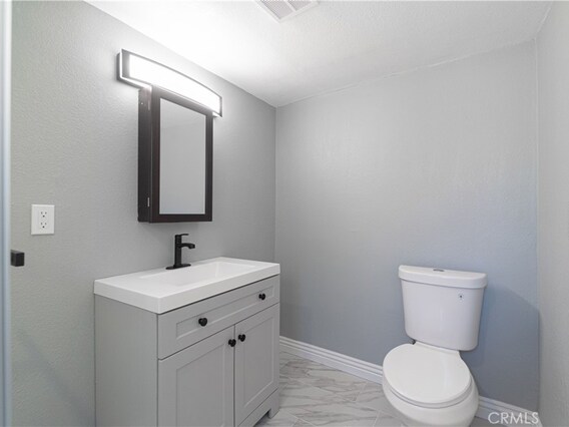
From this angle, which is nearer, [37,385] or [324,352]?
[37,385]

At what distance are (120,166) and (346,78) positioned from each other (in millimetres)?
1576

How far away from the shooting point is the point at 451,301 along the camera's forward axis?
148cm

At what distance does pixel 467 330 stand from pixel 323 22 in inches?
71.3

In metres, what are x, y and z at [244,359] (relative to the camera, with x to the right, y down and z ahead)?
(-0.20, 0.76, 1.43)

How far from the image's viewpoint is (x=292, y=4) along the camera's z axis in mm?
1278

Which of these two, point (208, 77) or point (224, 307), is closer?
point (224, 307)

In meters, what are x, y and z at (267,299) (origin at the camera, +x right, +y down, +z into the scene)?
(-0.09, 0.50, 1.60)

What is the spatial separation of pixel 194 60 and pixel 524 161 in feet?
6.73

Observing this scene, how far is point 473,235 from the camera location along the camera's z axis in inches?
62.7

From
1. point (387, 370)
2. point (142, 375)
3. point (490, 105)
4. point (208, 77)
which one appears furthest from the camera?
point (208, 77)

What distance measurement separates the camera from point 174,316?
3.58 feet

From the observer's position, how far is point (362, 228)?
6.58 feet

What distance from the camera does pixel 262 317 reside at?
1552 mm

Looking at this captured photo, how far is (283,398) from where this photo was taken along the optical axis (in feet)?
5.84

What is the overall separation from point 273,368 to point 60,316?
1106 millimetres

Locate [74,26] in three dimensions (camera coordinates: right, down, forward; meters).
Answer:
(-0.94, -0.84, 1.27)

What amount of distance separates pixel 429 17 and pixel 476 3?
0.20 m

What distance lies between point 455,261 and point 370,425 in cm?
108

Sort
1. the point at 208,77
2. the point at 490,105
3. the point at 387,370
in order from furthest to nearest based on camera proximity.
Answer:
the point at 208,77 → the point at 490,105 → the point at 387,370

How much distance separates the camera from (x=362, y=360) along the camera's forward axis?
2003 mm

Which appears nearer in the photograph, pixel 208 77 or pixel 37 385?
pixel 37 385

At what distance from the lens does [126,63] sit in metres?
1.39
